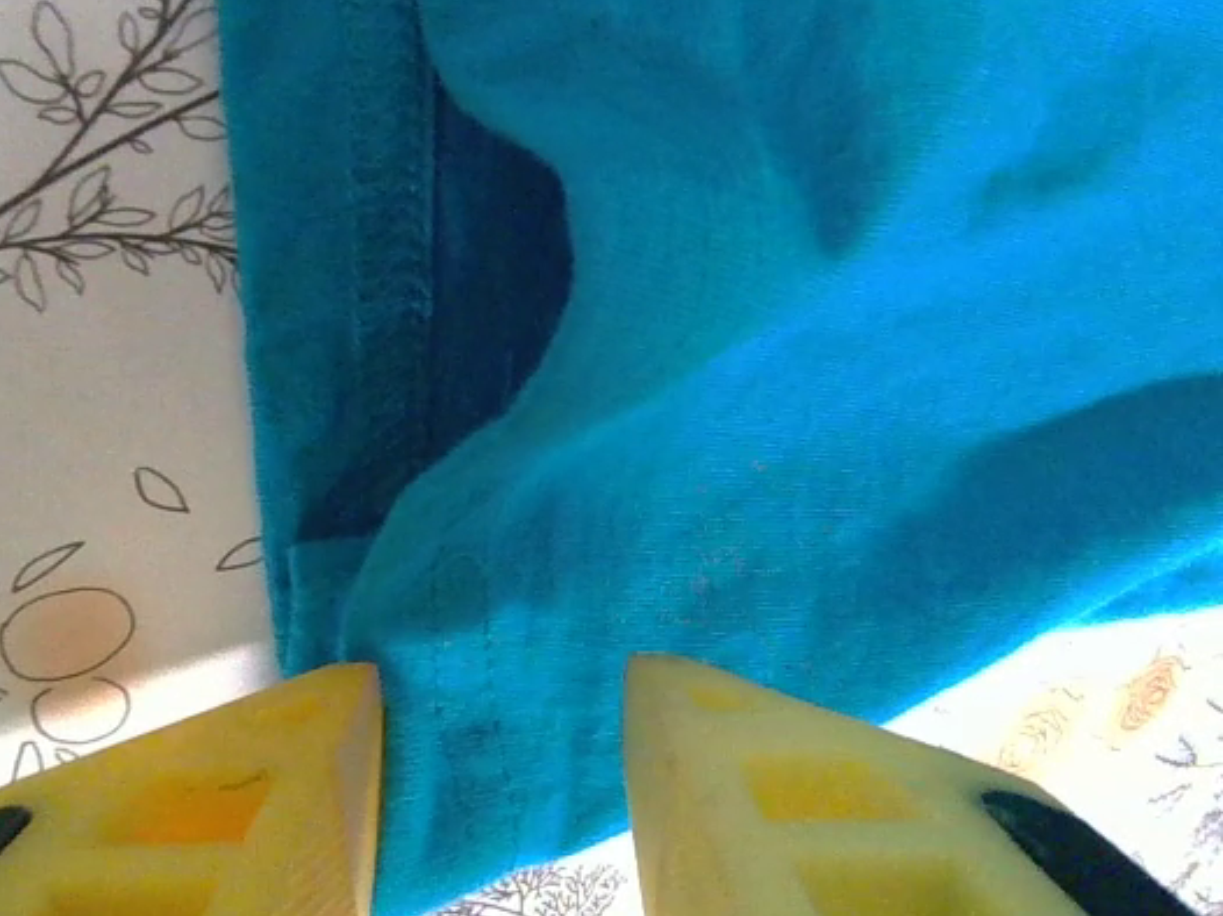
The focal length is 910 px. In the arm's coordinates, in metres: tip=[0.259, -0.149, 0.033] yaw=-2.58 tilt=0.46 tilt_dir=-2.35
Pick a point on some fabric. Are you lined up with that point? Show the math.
Fabric: at (796, 133)
Going straight down, the gripper lands at: (464, 649)
Gap right in the image: about 0.044 m
Gap up in the image: about 0.054 m
Image right, in the arm's axes = (cos(yaw), sin(yaw)) = (cos(-2.58), sin(-2.58)) = (-0.846, -0.533)
Image up, in the arm's axes = (-sin(yaw), cos(yaw)) = (0.533, -0.846)
Move = gap right * image right + gap up * image up = 0.044 * (-0.846, -0.533) + 0.054 * (0.533, -0.846) = (-0.008, -0.069) m
Target = tip + move = (0.259, -0.149) + (-0.008, -0.069) = (0.251, -0.218) m
Distance to move = sqrt((-0.008)^2 + (-0.069)^2) = 0.069 m
Lined up (within 0.02 m)? 0.069 >= 0.02, so no
